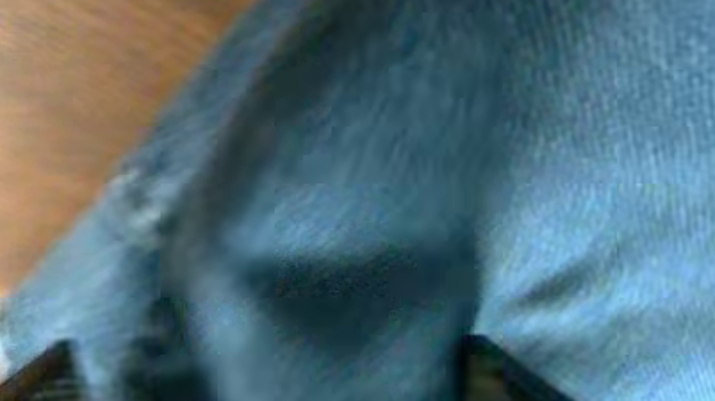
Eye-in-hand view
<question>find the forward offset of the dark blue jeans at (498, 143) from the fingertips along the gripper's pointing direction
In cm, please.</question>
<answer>1.9 centimeters</answer>
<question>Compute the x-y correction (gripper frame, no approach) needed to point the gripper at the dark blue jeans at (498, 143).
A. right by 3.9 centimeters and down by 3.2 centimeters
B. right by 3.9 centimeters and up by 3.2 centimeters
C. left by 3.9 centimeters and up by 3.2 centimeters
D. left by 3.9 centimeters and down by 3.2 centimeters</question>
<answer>B.</answer>
